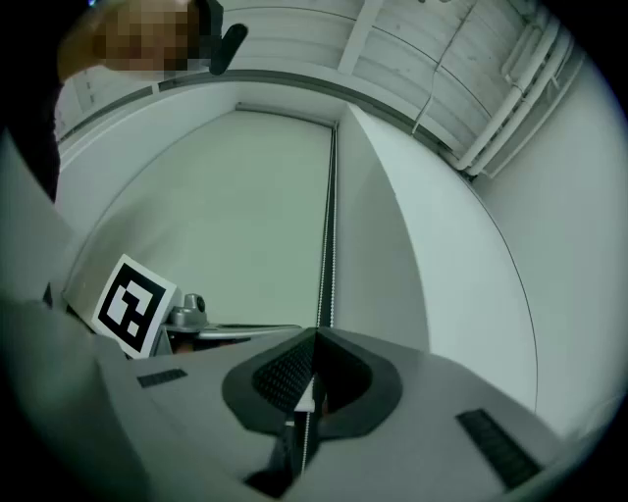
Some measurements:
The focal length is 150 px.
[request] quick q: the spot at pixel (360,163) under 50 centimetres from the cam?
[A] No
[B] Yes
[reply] [B]
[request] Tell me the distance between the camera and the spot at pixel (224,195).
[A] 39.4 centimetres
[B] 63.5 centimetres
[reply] [A]
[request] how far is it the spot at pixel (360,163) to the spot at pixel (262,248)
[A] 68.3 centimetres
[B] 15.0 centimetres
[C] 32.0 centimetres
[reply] [C]
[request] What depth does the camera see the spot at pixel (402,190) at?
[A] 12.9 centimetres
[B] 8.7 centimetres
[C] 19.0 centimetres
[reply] [C]
